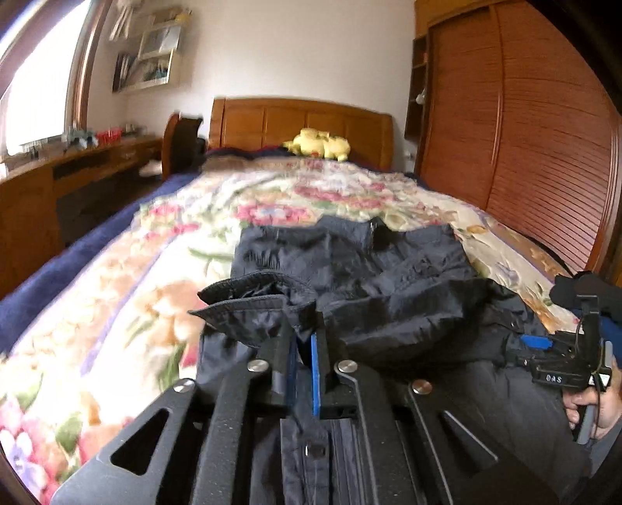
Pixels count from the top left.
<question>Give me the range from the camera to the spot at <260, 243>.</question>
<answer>384 mm</answer>
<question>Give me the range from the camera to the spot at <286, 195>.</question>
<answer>821 mm</answer>
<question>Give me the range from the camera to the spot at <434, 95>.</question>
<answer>1203 mm</answer>
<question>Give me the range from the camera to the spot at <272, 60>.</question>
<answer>1353 mm</answer>
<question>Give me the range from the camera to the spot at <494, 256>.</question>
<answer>543 mm</answer>
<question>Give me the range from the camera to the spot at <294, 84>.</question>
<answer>1479 mm</answer>
